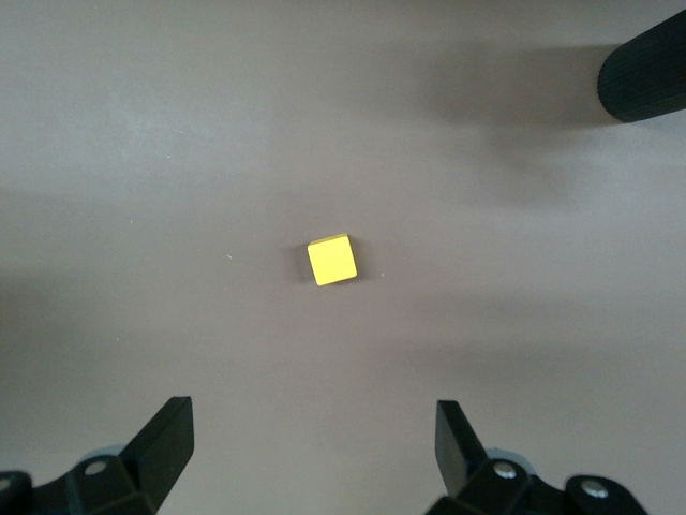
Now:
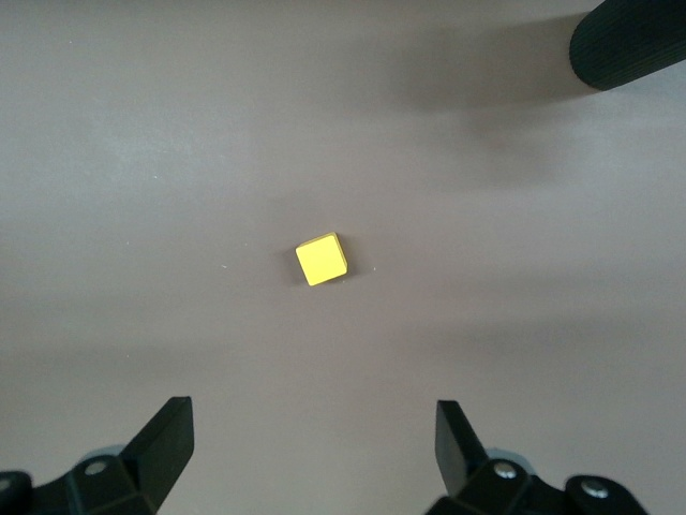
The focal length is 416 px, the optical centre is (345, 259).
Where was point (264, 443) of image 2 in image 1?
[249, 440]
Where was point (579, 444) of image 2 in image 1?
[563, 468]
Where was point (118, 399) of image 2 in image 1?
[103, 382]
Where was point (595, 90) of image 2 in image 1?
[618, 121]
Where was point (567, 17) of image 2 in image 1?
[600, 47]
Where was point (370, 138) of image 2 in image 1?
[392, 143]
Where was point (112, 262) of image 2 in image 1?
[112, 239]
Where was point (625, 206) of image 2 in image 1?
[633, 238]
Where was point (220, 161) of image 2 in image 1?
[237, 148]
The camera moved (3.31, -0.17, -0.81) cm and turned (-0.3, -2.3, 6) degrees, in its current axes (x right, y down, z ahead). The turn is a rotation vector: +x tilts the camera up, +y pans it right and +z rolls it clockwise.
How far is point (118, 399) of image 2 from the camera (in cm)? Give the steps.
Same point in image 1: (103, 382)
Lens distortion: small
Corrected for the turn = (103, 382) rotated by (0.3, 2.3, -6) degrees = (139, 400)
Parallax in x = 139 - 118 = 21 px
Pixels from centre = 139 - 345 = -206 px
Depth = (focal length × move right - pixels from centre × move ahead) / parallax = (416 × 3.31 - (-206) × (-0.81)) / 21 = (1376.96 - 166.86) / 21 = 1210.1 / 21 = 57.6 cm
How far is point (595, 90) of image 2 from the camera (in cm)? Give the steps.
Same point in image 1: (618, 121)
Lens distortion: small
Corrected for the turn = (618, 121) rotated by (0.3, 2.3, -6) degrees = (626, 85)
Parallax in x = 626 - 595 = 31 px
Pixels from centre = 626 - 345 = 281 px
Depth = (focal length × move right - pixels from centre × move ahead) / parallax = (416 × 3.31 - 281 × (-0.81)) / 31 = (1376.96 - (-227.61)) / 31 = 1604.57 / 31 = 51.8 cm
